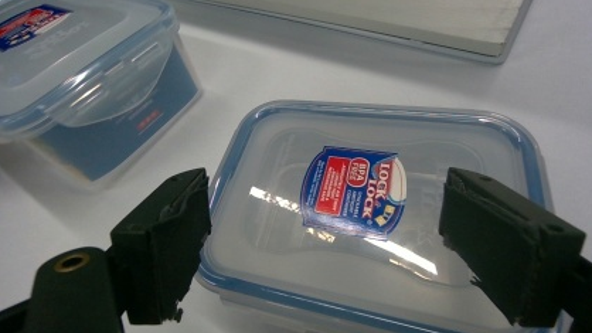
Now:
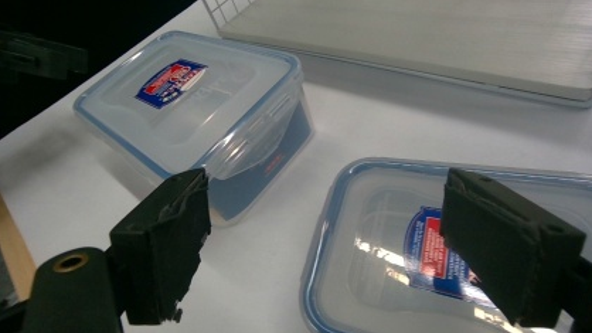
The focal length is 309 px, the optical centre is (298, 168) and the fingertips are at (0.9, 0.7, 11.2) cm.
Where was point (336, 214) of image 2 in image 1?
[236, 162]
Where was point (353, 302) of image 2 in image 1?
[246, 248]
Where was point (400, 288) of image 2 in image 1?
[294, 229]
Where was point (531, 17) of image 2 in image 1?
out of view
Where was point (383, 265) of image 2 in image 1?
[278, 208]
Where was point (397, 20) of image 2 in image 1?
out of view
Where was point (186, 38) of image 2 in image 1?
out of view
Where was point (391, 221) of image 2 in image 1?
[292, 164]
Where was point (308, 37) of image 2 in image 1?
out of view
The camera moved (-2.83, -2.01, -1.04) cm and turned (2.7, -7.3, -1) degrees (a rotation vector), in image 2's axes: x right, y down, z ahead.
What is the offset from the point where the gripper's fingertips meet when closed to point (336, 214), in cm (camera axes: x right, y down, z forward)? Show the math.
Match in image 1: (236, 162)
Lens distortion: small
With the camera's turn undone = (236, 162) rotated by (-2.7, 7.3, 1) degrees = (276, 176)
Disparity in x = 276 - 336 = -60 px
Pixels from centre = 276 - 298 = -22 px
Depth = (focal length * move right - pixels from centre * move ahead) / disparity = (309 * (-2.83) - (-22) * (-1.04)) / (-60) = (-874.47 - 22.88) / (-60) = -897.35 / (-60) = 15.0 cm
Right of the camera = (x - centre x) * depth / focal length = (336 - 298) * 15.0 / 309 = 1.8 cm
Down from the camera = (y - centre y) * depth / focal length = (214 - 168) * 15.0 / 309 = 2.2 cm
From the fingertips = (right, down, depth) - fingertips = (1.8, 2.2, 15.0) - (0.9, 0.7, 11.2) = (0.9, 1.5, 3.8) cm
Between the fingers? no
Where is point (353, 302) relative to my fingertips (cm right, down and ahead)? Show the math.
Match in image 1: (246, 248)
Lens distortion: small
With the camera's turn undone = (246, 248) rotated by (-2.7, 7.3, 1) degrees = (284, 262)
Disparity in x = 284 - 353 = -69 px
Pixels from centre = 284 - 298 = -14 px
Depth = (focal length * move right - pixels from centre * move ahead) / disparity = (309 * (-2.83) - (-14) * (-1.04)) / (-69) = (-874.47 - 14.56) / (-69) = -889.03 / (-69) = 12.9 cm
Right of the camera = (x - centre x) * depth / focal length = (353 - 298) * 12.9 / 309 = 2.3 cm
Down from the camera = (y - centre y) * depth / focal length = (302 - 168) * 12.9 / 309 = 5.6 cm
From the fingertips = (right, down, depth) - fingertips = (2.3, 5.6, 12.9) - (0.9, 0.7, 11.2) = (1.4, 4.9, 1.7) cm
Between the fingers? no
